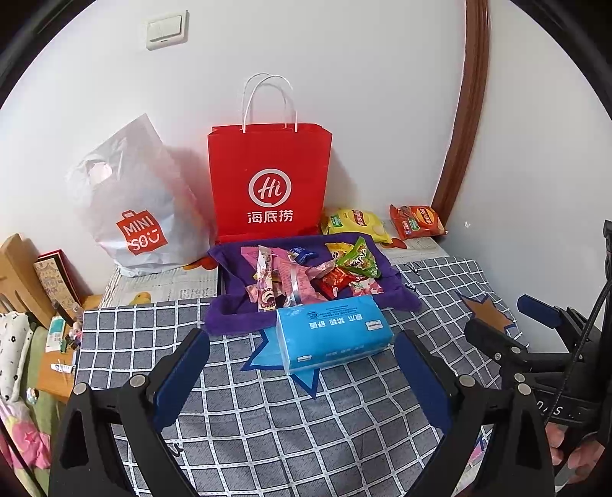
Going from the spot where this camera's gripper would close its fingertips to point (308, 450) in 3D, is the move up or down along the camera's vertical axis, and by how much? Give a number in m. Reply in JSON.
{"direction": "down", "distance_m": 0.189}

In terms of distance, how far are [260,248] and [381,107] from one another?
1.508ft

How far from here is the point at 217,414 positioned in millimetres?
250

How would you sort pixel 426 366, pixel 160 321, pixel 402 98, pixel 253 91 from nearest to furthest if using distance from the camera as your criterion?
pixel 426 366
pixel 160 321
pixel 253 91
pixel 402 98

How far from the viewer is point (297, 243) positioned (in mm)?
524

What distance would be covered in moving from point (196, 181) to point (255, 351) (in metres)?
0.395

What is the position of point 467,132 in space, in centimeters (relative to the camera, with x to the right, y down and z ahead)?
(50.5, -40.5, 49.5)

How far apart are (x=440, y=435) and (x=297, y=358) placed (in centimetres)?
24.8

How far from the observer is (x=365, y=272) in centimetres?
44.2

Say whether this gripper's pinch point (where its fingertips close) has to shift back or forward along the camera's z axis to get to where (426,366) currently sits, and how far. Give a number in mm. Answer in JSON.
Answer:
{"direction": "back", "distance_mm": 54}

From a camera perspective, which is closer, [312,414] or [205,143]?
[312,414]

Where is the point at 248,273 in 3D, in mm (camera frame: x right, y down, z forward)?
(-108, 15, 468)

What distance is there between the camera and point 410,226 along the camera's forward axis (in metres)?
0.628

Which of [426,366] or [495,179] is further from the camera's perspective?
[495,179]

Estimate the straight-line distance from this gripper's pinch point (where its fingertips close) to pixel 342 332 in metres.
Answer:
0.193

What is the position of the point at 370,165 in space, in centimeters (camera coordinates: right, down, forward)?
(18.6, -27.1, 57.6)

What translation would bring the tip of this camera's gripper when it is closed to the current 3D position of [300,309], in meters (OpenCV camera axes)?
(-0.001, 0.028, 0.205)

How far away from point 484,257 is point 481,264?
0.025m

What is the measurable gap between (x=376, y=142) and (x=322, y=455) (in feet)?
2.162

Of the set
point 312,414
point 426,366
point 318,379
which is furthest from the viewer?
point 318,379

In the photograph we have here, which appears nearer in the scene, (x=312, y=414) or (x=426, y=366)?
(x=426, y=366)

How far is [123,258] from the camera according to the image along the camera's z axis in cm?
39.1

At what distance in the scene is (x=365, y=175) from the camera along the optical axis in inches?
23.32

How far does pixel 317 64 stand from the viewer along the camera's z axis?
0.365 metres

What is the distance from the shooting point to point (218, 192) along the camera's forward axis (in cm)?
42.0

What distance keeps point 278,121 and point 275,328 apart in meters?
0.425

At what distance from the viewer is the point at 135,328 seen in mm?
326
